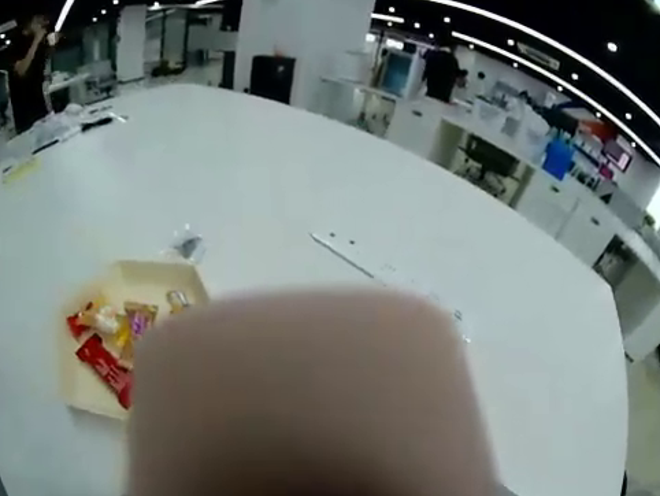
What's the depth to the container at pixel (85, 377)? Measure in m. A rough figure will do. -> 0.20 m
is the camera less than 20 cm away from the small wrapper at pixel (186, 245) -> No
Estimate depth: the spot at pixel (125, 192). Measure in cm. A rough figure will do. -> 46 cm
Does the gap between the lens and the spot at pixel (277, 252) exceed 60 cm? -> No
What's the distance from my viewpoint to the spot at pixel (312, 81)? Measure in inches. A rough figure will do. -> 101 in
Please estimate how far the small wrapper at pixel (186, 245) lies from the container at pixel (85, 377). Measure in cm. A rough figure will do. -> 23 cm
